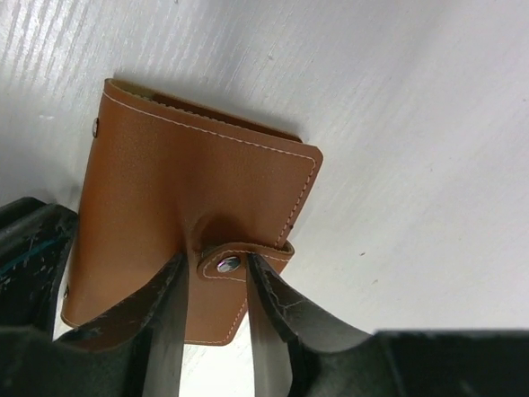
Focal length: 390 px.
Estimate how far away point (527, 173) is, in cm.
16.7
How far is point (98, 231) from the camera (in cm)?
14.0
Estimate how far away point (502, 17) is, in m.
0.131
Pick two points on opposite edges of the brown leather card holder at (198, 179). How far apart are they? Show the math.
Actual span ≈ 8.1 cm
Edges: (81, 200), (289, 243)
Span in the image = sqrt((289 - 81)^2 + (243 - 200)^2) = 212 px
